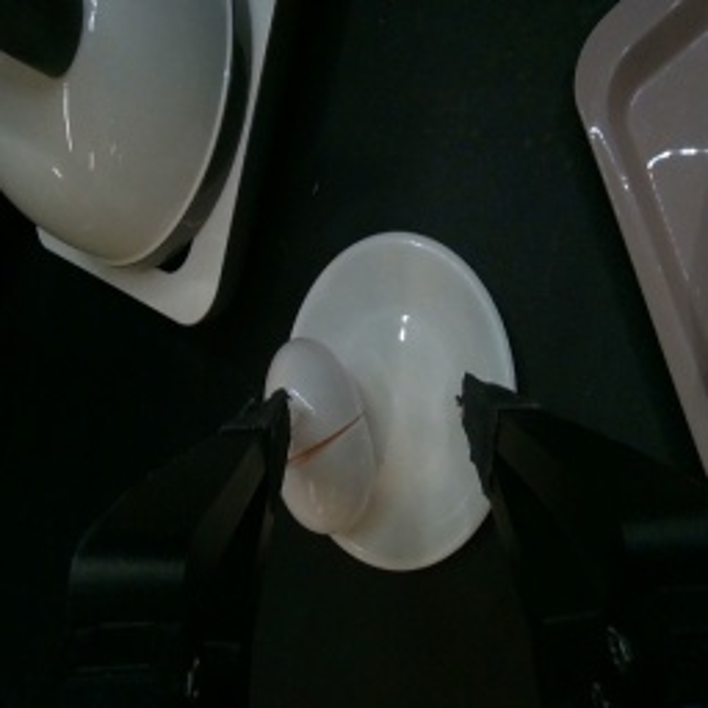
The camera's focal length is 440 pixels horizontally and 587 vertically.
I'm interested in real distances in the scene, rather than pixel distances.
Tell me the distance between pixel x=161, y=289 and pixel x=225, y=73. -> 78 mm
i need the depth for pixel x=554, y=615 -> 101 mm
Could you check which is nearer to the camera, pixel x=576, y=504 or pixel x=131, y=410? -> pixel x=576, y=504
Give me the depth of pixel x=363, y=250. -> 179 mm
From the camera, how far is pixel x=161, y=289? -> 197 mm
Tell me the distance from the viewpoint to pixel x=225, y=73. -> 158 mm
